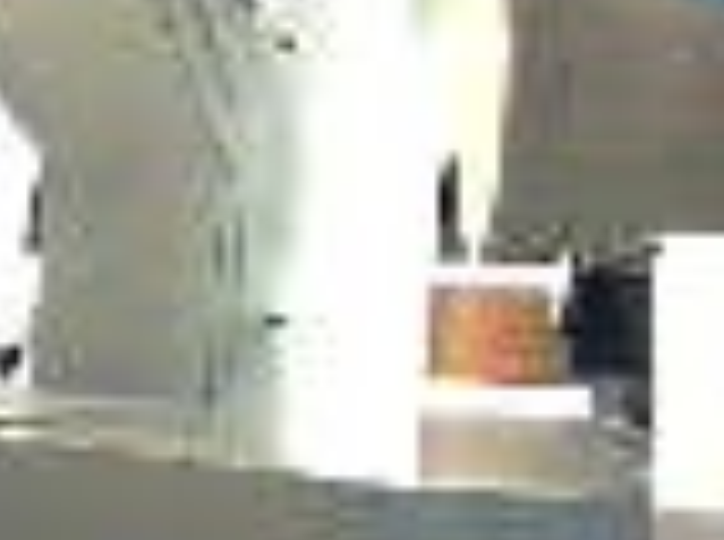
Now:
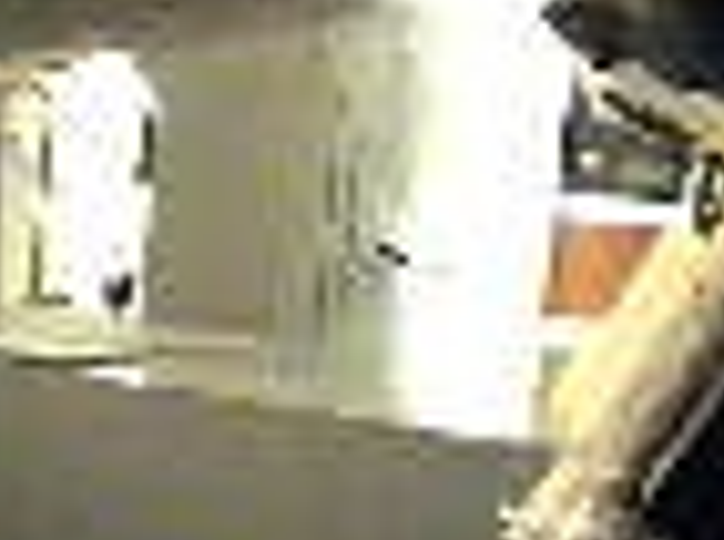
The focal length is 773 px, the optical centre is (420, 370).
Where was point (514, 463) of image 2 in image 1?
[416, 503]
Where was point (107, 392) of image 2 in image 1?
[14, 451]
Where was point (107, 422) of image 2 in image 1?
[15, 480]
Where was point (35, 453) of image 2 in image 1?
out of view
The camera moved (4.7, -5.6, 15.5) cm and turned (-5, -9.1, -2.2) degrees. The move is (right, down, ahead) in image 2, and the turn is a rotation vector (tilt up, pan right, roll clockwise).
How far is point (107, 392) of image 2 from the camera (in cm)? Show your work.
Match in image 1: (14, 451)
Lens distortion: too large to triangulate
Depth ≈ 224.3 cm
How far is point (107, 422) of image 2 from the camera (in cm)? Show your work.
Match in image 1: (15, 480)
Lens distortion: too large to triangulate
Depth ≈ 224.6 cm
